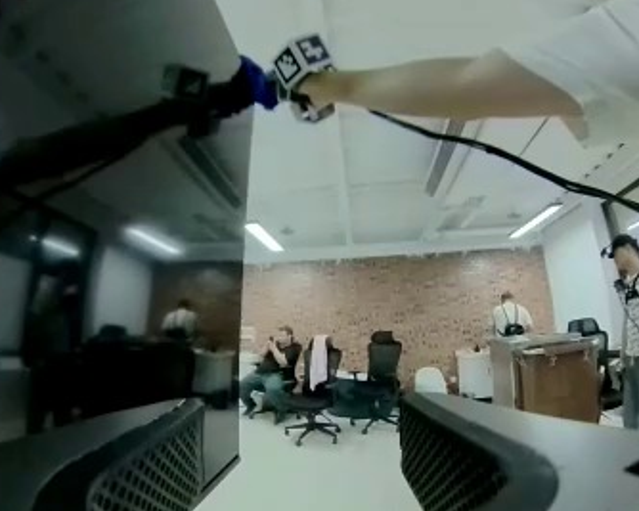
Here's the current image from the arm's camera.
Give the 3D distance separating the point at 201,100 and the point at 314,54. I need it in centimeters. Approximately 19.8 centimeters.
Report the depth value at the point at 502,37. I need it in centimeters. 142.1 centimeters.
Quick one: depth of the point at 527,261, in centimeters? It's about 426.9 centimeters away.
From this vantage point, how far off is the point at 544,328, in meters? I'd say 3.918 meters.
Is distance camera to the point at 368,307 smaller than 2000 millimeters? no
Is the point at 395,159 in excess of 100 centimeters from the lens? yes
